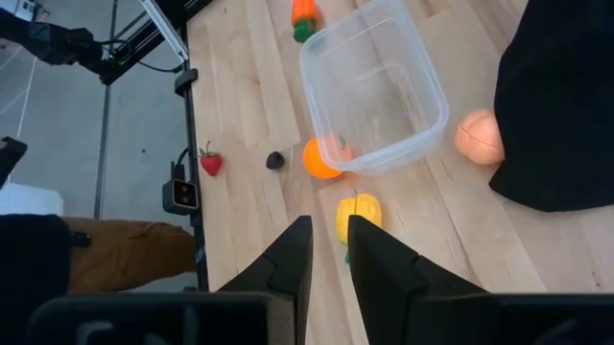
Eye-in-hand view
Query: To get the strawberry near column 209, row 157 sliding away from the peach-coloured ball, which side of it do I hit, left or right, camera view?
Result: Right
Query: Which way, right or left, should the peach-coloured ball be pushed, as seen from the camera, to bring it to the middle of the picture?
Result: Left
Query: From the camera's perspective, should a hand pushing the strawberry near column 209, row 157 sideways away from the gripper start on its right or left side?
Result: Right
